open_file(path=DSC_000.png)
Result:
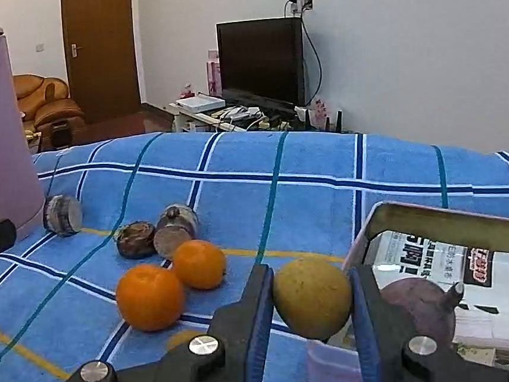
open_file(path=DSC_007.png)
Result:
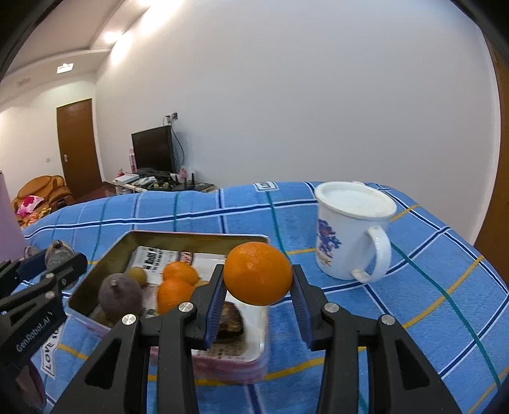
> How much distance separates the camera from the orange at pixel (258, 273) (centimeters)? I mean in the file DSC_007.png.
9.5
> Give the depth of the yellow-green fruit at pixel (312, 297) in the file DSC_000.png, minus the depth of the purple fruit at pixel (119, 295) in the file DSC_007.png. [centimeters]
-3.4
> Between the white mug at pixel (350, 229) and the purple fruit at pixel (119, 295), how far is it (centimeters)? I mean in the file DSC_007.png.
23.4
